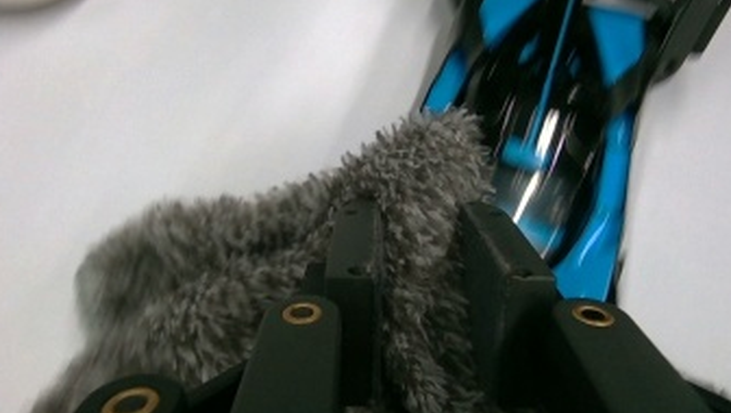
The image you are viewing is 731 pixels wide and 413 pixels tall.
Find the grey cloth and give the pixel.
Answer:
(244,272)

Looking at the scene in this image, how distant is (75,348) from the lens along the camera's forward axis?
12.9cm

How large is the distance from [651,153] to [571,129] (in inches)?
2.07

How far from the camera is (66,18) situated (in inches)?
7.19

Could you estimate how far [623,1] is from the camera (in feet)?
0.51

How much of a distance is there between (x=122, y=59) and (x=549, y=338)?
0.17m

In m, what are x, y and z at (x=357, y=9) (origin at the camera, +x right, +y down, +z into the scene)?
(-0.003, -0.079, 0.190)

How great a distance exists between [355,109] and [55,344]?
0.12 m

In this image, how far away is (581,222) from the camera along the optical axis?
0.12 meters

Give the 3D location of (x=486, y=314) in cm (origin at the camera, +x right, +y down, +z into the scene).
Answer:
(2.0, 1.8, 7.9)

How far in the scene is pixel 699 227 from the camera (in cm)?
15.1

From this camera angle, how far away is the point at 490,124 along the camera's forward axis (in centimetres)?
12.4

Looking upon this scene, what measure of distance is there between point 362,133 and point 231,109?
0.05 metres

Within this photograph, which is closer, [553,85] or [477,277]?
[477,277]

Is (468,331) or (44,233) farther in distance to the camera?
(44,233)

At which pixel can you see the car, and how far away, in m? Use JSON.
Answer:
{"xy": [555, 129], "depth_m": 0.131}

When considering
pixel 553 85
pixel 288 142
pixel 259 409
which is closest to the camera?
pixel 259 409

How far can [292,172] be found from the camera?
15.6 centimetres

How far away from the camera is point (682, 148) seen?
16.5 cm
